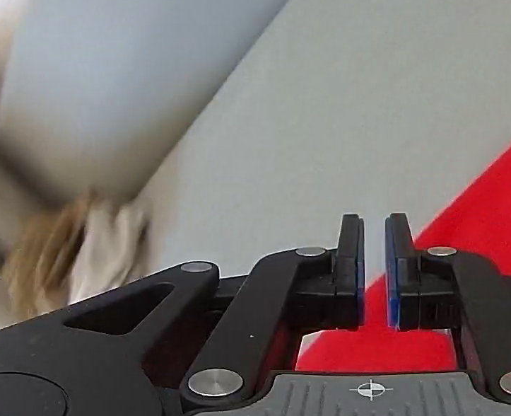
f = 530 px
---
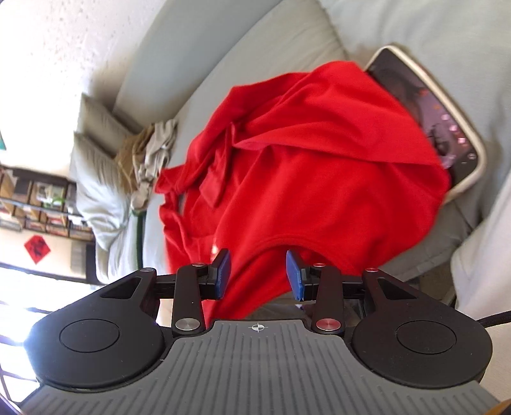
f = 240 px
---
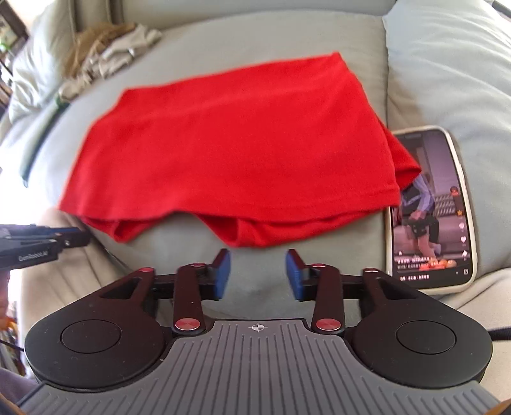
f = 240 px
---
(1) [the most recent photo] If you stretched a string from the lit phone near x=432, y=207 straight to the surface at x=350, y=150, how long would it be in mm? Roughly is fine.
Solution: 94 mm
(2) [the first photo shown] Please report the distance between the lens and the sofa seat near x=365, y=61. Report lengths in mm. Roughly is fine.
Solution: 293 mm from the camera.
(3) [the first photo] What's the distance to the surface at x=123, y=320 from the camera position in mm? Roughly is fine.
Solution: Around 86 mm.
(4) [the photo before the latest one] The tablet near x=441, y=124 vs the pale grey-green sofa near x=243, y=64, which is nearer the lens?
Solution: I'd say the tablet.
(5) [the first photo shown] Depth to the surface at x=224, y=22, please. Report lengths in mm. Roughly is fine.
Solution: It's about 481 mm away.
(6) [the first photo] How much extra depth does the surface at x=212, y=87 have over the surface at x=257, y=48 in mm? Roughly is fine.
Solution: It's 87 mm farther away.
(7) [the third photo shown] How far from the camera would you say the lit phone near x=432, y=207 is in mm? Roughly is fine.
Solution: Around 175 mm.
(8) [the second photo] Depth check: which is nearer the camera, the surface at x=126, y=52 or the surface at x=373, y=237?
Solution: The surface at x=373, y=237 is the nearer one.
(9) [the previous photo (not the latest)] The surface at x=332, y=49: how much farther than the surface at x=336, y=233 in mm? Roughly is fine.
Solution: 94 mm more distance.
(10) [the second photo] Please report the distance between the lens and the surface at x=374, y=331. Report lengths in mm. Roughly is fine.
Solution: 54 mm or so.
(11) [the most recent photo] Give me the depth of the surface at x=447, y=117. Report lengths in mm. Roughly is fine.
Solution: That's 192 mm.
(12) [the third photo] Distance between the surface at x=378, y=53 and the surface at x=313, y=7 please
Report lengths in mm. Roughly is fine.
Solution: Roughly 242 mm in a straight line.
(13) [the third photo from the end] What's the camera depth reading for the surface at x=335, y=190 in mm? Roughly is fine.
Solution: 287 mm or so.
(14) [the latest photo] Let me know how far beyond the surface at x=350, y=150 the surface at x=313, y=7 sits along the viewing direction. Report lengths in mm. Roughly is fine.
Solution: by 208 mm
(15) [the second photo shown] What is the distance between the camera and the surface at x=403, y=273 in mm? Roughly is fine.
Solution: The depth is 207 mm.
